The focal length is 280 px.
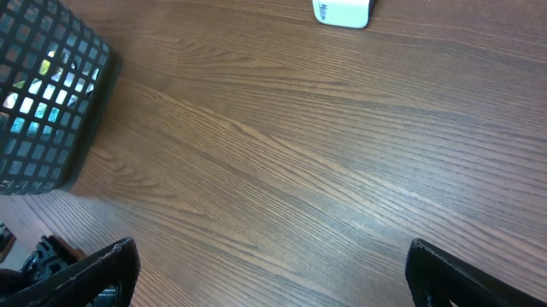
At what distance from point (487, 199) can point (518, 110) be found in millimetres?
119

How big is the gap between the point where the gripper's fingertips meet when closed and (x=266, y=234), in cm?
32.9

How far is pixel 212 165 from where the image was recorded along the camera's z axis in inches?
18.74

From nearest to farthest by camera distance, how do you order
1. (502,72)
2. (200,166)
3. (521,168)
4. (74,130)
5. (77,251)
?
(521,168)
(502,72)
(200,166)
(77,251)
(74,130)

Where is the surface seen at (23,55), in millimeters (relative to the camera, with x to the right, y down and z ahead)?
(-425, -167, 473)

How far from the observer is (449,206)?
33.8cm

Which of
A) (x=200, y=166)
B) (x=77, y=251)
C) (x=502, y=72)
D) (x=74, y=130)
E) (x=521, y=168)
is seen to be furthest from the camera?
(x=74, y=130)

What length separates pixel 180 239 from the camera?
46.3 cm

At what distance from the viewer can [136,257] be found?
0.311ft

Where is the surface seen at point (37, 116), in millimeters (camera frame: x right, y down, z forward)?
(-446, -68, 524)

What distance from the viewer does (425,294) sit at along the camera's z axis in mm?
84

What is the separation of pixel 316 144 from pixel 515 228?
0.254 metres

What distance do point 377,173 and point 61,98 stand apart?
1.994 feet

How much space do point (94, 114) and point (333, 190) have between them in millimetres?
554

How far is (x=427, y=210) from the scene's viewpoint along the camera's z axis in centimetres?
34.5

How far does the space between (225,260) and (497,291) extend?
1.337 ft

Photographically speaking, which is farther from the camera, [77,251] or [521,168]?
[77,251]

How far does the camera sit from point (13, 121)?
49.3 cm

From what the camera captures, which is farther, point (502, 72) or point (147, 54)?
point (147, 54)

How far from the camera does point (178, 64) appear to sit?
569mm

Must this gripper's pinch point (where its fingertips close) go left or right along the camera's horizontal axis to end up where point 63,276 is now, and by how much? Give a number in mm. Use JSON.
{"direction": "left", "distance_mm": 49}

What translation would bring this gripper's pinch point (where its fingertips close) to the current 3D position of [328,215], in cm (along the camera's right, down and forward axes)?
(8.1, 5.4, 29.2)

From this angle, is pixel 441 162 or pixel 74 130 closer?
pixel 441 162

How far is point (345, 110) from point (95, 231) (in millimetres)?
518

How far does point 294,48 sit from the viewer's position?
0.478 m

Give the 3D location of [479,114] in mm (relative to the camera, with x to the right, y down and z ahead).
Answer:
(267, -48, 352)

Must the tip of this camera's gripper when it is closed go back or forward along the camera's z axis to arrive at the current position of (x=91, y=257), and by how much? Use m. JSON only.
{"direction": "back", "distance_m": 0.020}
